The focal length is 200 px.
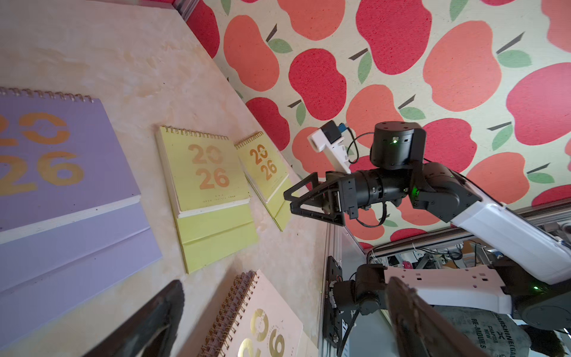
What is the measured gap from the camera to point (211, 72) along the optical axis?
50.0 centimetres

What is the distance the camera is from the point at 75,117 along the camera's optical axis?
9.26 inches

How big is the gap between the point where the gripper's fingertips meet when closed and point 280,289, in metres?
0.346

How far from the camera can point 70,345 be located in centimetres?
17.8

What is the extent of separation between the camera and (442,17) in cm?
42.9

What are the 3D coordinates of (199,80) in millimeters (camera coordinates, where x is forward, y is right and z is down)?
(455, -187, -201)

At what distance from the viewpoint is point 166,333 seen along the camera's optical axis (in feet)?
0.270

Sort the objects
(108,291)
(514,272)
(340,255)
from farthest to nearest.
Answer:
(340,255), (514,272), (108,291)

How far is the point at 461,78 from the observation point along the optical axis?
47.4cm

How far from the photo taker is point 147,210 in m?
0.268

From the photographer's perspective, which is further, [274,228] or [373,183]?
[274,228]

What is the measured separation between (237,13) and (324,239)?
64.6 centimetres

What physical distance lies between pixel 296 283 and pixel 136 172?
1.209 ft

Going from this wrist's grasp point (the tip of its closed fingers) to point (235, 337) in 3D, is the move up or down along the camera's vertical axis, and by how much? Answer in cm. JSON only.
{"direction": "down", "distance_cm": 14.2}

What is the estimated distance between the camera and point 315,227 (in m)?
0.608

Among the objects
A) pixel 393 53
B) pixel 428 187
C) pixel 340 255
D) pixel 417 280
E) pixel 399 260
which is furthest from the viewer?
pixel 399 260

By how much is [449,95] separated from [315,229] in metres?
0.478

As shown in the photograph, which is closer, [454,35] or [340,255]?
[454,35]

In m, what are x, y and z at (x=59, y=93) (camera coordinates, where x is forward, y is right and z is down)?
(0.236, -0.264, -0.090)

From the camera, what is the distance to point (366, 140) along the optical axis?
609 millimetres

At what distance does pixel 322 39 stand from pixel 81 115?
50.4 cm

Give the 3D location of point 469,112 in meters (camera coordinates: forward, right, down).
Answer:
(0.505, 0.478, -0.147)

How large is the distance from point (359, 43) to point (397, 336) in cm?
56.4

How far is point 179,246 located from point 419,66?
62.1 centimetres

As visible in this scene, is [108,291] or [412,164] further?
[412,164]

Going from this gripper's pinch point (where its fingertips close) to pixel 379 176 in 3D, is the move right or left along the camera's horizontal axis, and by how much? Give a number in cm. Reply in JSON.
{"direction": "right", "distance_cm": 15.0}

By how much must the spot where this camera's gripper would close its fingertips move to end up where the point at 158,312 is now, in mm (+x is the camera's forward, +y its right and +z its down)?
(-19, -47, -1)
